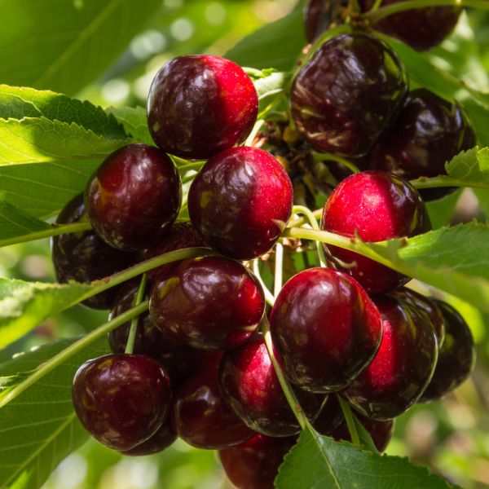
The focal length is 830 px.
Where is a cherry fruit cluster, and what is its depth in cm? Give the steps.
Location: (225, 297)
Opposite edges: (186, 441), (362, 33)
Apparent span = √((362 − 186)² + (441 − 33)²) = 444 px
Actual span ≈ 9.9 cm
Depth = focal length × actual span ÷ apparent span = 830 × 9.9 ÷ 444 = 18.5 cm
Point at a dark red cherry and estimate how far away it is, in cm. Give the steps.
Location: (396, 363)
Opposite edges: (375, 418), (416, 310)
Apparent span = √((416 − 375)² + (418 − 310)²) = 116 px
Actual span ≈ 2.5 cm
Depth = focal length × actual span ÷ apparent span = 830 × 2.5 ÷ 116 = 17.9 cm
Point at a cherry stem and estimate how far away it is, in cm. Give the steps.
Location: (282, 376)
Opposite edges: (263, 314), (304, 429)
Apparent span = √((304 − 263)² + (429 − 314)²) = 122 px
Actual span ≈ 2.6 cm
Depth = focal length × actual span ÷ apparent span = 830 × 2.6 ÷ 122 = 17.7 cm
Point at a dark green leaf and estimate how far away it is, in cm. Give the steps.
Location: (349, 468)
Opposite edges: (284, 461), (450, 486)
Apparent span = √((450 − 284)² + (486 − 461)²) = 168 px
Actual span ≈ 3.7 cm
Depth = focal length × actual span ÷ apparent span = 830 × 3.7 ÷ 168 = 18.3 cm
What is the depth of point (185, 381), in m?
0.200
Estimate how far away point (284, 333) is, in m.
0.170
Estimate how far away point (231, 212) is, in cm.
17.4
